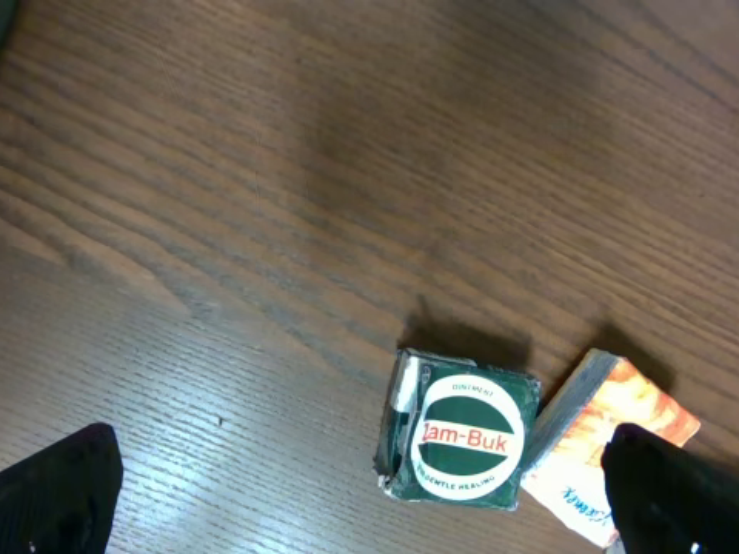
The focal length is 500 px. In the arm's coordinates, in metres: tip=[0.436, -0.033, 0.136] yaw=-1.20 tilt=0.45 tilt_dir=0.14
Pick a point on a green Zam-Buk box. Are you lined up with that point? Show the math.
Green Zam-Buk box: at (462, 407)
Going straight down, the gripper lands at: (322, 342)
Error right in the image ≈ 0.059 m
Error up in the image ≈ -0.024 m
Image right, in the arm's axes = (cos(yaw), sin(yaw)) = (cos(-1.20), sin(-1.20)) = (0.362, -0.932)
Image up, in the arm's axes = (-sin(yaw), cos(yaw)) = (0.932, 0.362)
Move = error right · image right + error up · image up = 0.059 · (0.362, -0.932) + (-0.024) · (0.932, 0.362) = (-0.001, -0.064) m
Target = tip + move = (0.436, -0.033) + (-0.001, -0.064) = (0.435, -0.097) m
Distance to move = √((-0.001)² + (-0.064)²) = 0.064 m
Lined up (within 0.02 m)? 0.064 ≥ 0.02, so no
